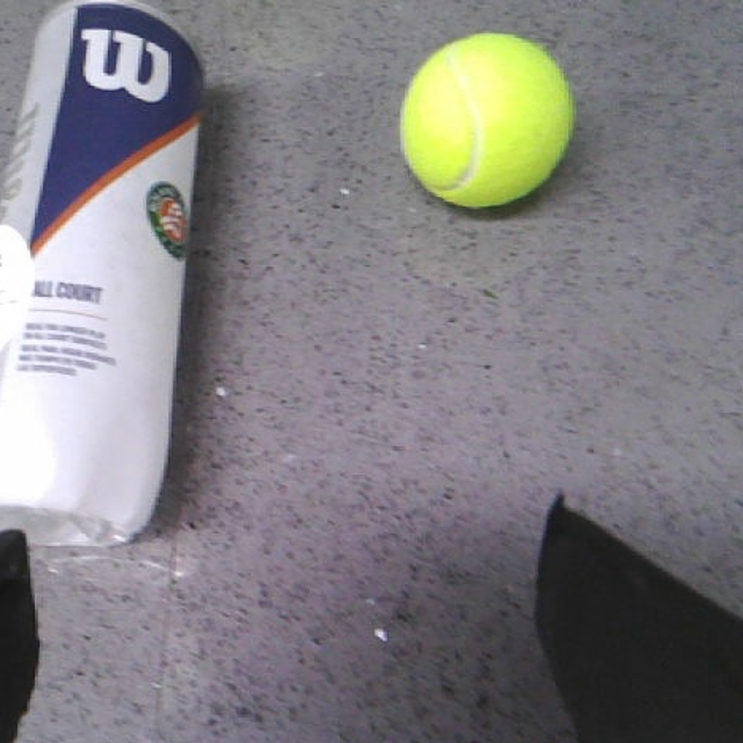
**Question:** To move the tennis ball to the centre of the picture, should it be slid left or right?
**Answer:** Left

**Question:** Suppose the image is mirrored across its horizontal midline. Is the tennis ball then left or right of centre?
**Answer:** Right

